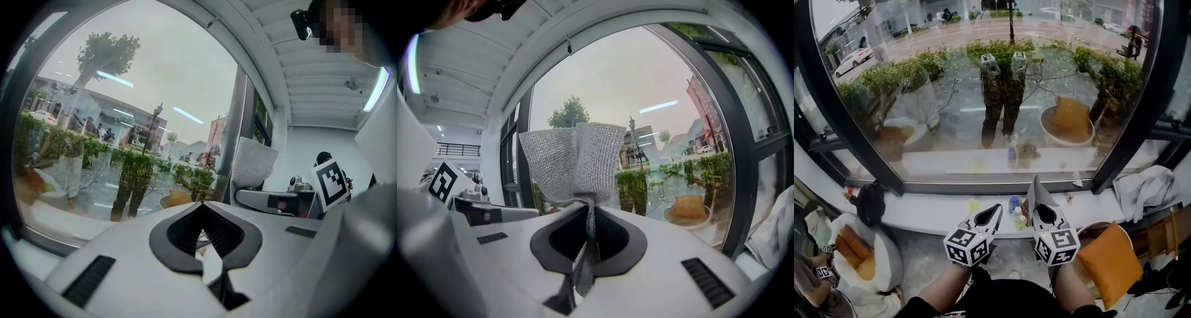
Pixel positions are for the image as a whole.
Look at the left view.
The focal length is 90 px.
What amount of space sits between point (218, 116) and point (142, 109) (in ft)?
1.93

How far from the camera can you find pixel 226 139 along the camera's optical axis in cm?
83.8

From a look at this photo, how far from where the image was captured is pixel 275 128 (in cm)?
136.9

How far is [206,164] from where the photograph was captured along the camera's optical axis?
2.416 ft

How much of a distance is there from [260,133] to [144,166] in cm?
137.8

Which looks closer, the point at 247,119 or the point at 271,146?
the point at 247,119

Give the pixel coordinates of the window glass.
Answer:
(124, 124)

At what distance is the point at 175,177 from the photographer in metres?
0.61

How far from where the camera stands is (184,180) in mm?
642

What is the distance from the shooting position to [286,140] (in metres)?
1.23

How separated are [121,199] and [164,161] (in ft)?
1.12

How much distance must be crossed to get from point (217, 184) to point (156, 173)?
1.722 feet

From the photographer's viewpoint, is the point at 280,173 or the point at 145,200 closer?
the point at 145,200

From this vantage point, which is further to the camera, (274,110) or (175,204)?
(274,110)

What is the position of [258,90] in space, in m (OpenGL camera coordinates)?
(0.679, 0.759, -0.843)

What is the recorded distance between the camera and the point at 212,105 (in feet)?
2.39

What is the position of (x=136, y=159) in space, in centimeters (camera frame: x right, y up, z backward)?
(-35.3, -1.5, -46.4)

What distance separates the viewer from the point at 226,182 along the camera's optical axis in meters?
0.86
